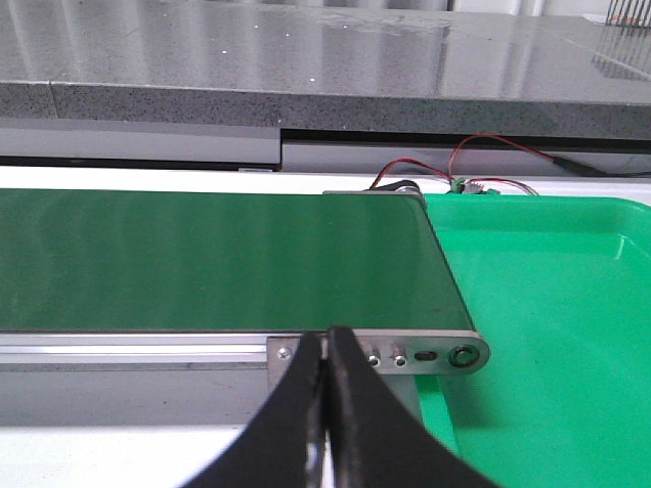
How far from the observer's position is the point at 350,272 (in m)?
0.30

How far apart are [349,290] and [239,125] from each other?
0.977ft

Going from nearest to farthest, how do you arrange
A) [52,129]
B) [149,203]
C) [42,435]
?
[42,435]
[149,203]
[52,129]

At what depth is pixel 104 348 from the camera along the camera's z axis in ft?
0.84

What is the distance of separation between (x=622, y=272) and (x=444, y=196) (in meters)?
0.16

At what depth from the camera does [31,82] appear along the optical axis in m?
0.49

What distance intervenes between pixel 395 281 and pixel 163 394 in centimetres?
14.4

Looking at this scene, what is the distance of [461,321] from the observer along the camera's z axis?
0.27m

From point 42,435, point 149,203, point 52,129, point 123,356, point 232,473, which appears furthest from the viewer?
point 52,129

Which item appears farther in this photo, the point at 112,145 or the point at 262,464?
the point at 112,145

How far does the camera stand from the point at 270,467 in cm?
6.5

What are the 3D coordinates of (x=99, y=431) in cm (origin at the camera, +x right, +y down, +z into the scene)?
(-12.6, 10.4, 28.6)

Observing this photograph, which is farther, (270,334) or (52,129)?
(52,129)

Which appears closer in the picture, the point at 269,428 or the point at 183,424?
the point at 269,428

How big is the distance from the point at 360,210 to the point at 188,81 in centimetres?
27.0

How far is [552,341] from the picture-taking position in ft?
1.16

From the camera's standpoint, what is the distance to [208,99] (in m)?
0.51

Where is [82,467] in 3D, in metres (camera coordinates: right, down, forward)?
(-0.127, 0.116, 0.267)

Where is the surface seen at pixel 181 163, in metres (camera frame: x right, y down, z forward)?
(-0.162, -0.091, 0.564)

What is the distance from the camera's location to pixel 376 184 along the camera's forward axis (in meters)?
0.51

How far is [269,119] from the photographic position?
0.52 metres

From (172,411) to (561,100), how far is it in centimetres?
47.6

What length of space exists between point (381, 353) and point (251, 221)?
138 mm
